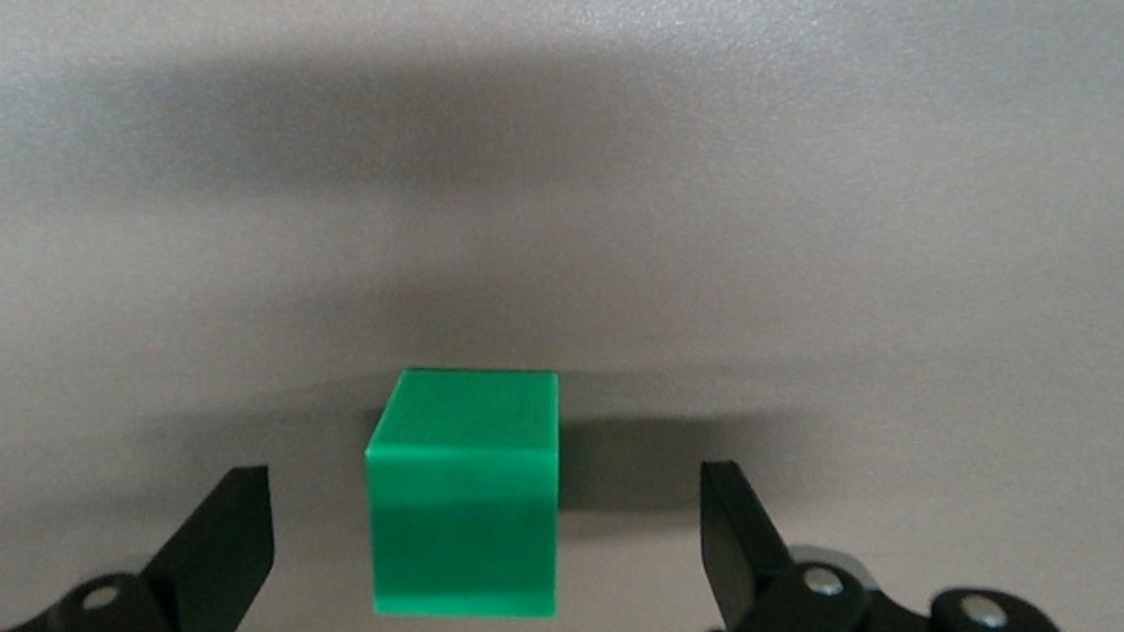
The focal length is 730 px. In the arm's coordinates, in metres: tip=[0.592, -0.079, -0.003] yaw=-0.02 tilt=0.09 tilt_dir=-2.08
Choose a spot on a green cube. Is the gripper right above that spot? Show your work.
Green cube: pixel (464, 444)
Spot straight below the gripper: (486, 476)
Error right in the picture ≈ -0.001 m
Error up in the picture ≈ 0.022 m
Picture right, in the arm's axes = (cos(yaw), sin(yaw)) = (cos(-0.02), sin(-0.02)) = (1.000, -0.020)
Picture up, in the arm's axes = (-sin(yaw), cos(yaw)) = (0.020, 1.000)
Move = error right · picture right + error up · picture up = -0.001 · (1.000, -0.020) + 0.022 · (0.020, 1.000) = (-0.001, 0.022) m
Goal = tip + move = (0.592, -0.079) + (-0.001, 0.022) = (0.591, -0.057) m
Length of the move = √((-0.001)² + 0.022²) = 0.022 m
Lined up (within 0.02 m)? 0.022 ≥ 0.02, so no
